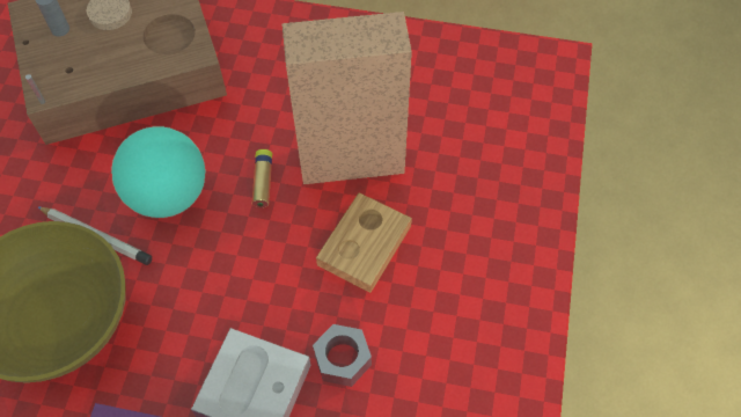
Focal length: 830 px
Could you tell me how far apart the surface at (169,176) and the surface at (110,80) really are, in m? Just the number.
0.126
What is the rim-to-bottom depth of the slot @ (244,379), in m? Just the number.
0.004
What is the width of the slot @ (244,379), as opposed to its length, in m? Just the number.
0.023
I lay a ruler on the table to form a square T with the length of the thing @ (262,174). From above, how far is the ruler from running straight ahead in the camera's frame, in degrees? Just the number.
90
